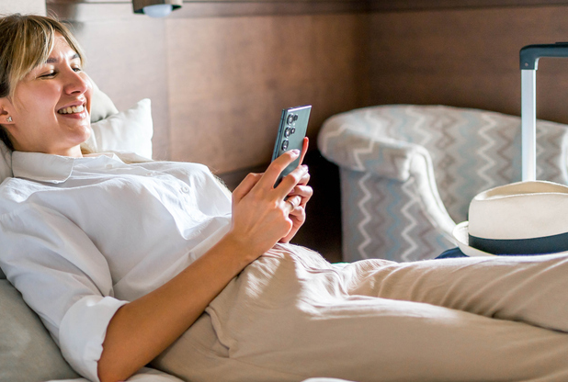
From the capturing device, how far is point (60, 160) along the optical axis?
5.27 ft

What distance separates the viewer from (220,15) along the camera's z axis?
2918 mm

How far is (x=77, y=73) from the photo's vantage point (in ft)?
5.65

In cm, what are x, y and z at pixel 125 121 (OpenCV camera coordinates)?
(-36, -16, 199)

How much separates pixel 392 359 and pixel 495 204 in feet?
2.17

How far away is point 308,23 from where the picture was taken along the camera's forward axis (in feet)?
11.1

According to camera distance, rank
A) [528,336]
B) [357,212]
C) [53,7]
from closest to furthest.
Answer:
[528,336] < [53,7] < [357,212]

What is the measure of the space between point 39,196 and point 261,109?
5.72 ft

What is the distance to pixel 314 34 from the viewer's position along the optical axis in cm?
343

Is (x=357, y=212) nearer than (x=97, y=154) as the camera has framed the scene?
No

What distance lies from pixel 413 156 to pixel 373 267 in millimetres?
1351

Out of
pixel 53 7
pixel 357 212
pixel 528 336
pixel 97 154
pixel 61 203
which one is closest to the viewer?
pixel 528 336

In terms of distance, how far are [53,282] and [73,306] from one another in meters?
0.06

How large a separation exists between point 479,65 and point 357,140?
2.94 feet

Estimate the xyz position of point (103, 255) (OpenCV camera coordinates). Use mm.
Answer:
(-310, 112, 1500)

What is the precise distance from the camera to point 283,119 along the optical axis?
5.15ft

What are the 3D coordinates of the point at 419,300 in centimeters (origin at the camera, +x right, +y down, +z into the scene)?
(21, 17, 141)

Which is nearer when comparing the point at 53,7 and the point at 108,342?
the point at 108,342

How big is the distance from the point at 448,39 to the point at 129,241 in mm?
2450

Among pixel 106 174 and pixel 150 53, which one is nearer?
pixel 106 174

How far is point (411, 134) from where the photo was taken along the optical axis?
3386mm

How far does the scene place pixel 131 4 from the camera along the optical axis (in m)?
2.53

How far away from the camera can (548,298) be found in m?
1.27
